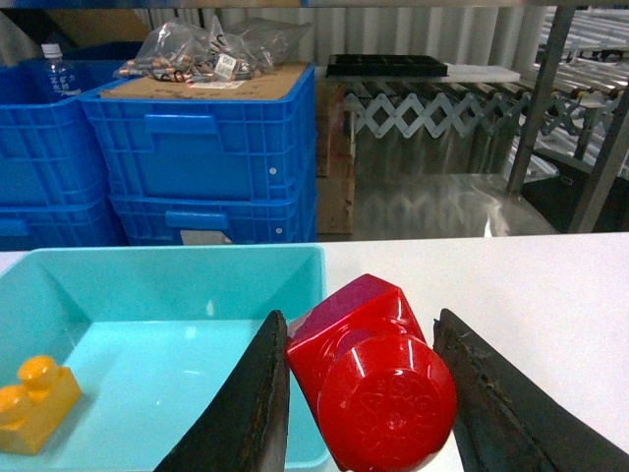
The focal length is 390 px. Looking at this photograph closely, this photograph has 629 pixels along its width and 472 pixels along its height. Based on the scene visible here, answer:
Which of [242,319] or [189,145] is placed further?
[189,145]

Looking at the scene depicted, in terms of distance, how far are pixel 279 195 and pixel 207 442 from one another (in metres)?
0.589

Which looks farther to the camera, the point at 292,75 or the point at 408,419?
the point at 292,75

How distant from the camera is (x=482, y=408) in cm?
7.9

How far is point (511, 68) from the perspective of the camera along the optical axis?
2012 millimetres

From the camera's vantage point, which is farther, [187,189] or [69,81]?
[69,81]

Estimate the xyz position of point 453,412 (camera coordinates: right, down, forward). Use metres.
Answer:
(0.025, 0.031, 0.074)

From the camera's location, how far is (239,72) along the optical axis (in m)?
0.763

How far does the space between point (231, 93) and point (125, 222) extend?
0.949 feet

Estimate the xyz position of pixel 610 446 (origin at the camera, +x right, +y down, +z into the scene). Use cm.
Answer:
(4.8, 3.3, 6.5)

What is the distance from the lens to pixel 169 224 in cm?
66.4

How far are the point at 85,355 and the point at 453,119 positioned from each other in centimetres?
143.4

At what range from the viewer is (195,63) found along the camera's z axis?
2.468 feet

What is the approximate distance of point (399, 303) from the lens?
9.2cm

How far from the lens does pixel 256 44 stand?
2.638 ft

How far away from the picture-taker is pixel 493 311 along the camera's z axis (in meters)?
0.504

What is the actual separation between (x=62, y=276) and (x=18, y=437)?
17.7 centimetres
